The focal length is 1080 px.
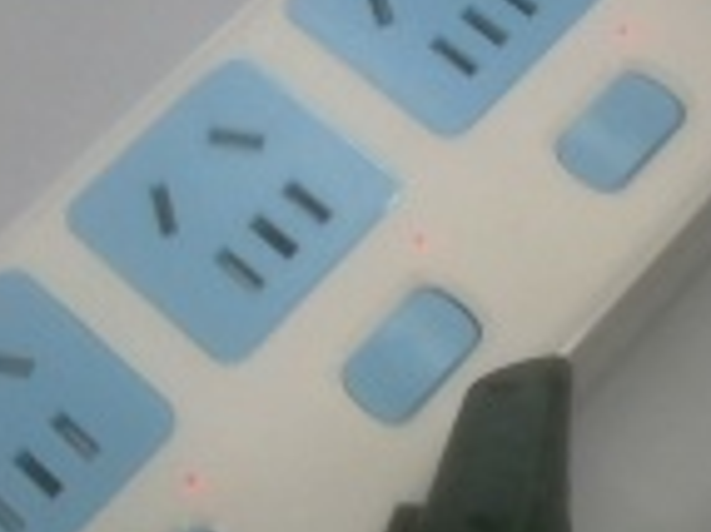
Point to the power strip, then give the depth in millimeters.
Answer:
(226,275), 150 millimeters

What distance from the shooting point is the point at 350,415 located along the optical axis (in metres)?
0.139

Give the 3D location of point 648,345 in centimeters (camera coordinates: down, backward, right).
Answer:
(1.2, -16.4, 4.6)

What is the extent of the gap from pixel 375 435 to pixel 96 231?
48mm

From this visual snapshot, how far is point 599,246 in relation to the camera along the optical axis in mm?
141

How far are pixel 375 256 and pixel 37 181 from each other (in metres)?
0.073

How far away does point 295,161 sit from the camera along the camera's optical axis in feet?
0.504

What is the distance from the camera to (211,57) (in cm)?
16.4

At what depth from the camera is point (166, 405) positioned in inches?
5.69

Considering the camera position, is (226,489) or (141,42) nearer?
(226,489)

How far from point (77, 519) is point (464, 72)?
77 mm

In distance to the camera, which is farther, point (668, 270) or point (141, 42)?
point (141, 42)

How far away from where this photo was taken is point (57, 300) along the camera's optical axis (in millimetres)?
153

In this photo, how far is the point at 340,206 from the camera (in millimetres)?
150

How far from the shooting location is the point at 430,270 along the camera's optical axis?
0.473ft

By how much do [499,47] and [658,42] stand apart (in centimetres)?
2.2

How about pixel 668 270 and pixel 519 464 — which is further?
pixel 668 270

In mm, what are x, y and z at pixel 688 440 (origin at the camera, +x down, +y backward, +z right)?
(26, -157, 50)
